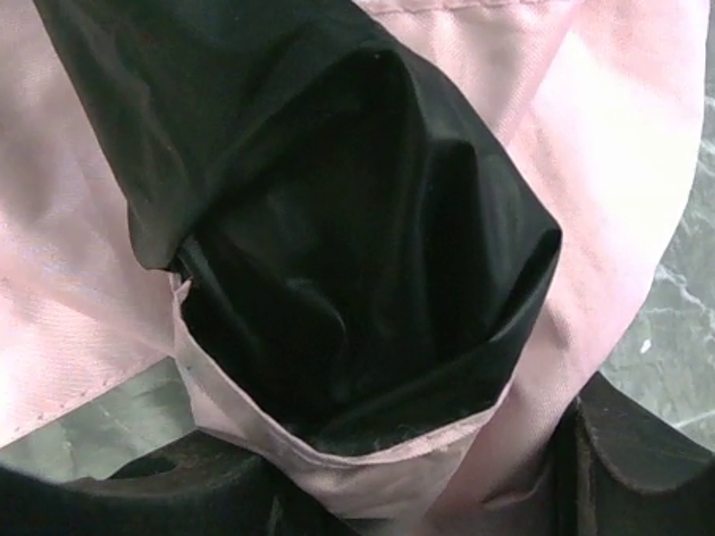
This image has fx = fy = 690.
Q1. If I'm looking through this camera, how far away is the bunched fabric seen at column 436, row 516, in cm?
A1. 9.4cm

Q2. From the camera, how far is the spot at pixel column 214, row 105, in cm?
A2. 7.1cm

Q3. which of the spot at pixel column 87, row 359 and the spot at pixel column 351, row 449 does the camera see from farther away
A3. The spot at pixel column 87, row 359

